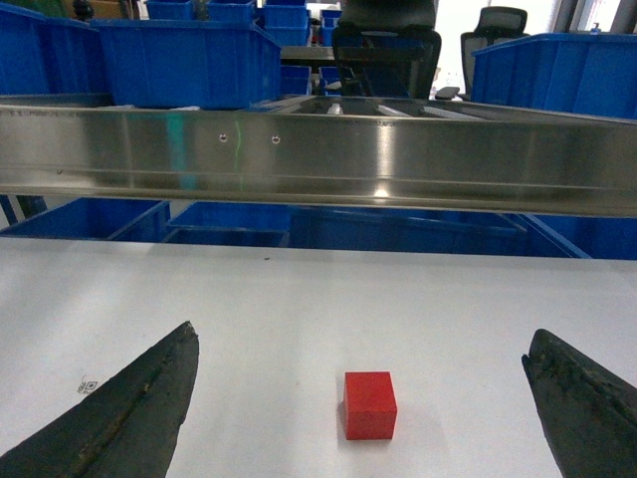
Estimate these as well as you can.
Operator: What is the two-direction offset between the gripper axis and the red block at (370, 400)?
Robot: 1.8 cm to the right, 16.4 cm down
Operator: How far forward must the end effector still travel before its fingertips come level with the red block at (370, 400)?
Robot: 11.5 cm
